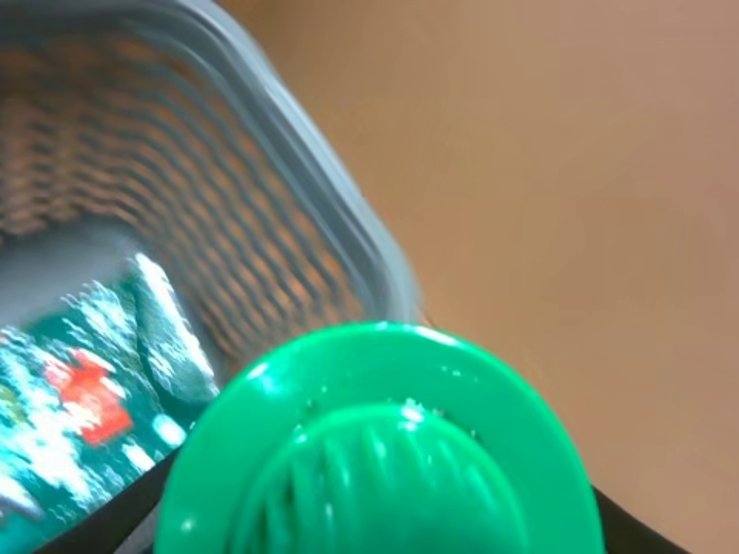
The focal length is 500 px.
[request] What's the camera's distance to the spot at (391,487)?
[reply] About 61 millimetres.
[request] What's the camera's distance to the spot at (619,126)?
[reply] About 462 millimetres.
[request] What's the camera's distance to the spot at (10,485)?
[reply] About 352 millimetres.
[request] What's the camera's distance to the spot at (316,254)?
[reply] About 357 millimetres.
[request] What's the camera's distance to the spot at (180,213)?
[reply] About 426 millimetres.
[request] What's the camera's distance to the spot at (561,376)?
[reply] About 637 millimetres.
